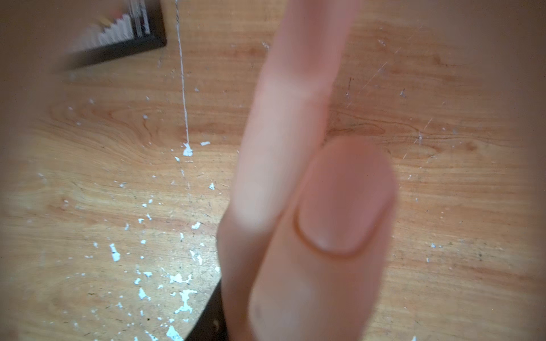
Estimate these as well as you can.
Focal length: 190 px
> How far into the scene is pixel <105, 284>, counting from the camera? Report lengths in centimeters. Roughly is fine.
The depth is 22cm.
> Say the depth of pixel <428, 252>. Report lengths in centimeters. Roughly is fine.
It's roughly 19cm from the lens.
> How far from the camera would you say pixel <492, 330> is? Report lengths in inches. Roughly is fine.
It's about 7in away.
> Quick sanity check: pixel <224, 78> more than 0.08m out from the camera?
Yes.
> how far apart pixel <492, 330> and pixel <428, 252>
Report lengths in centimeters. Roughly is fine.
I'd say 9cm.
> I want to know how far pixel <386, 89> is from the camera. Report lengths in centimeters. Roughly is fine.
19cm or so.
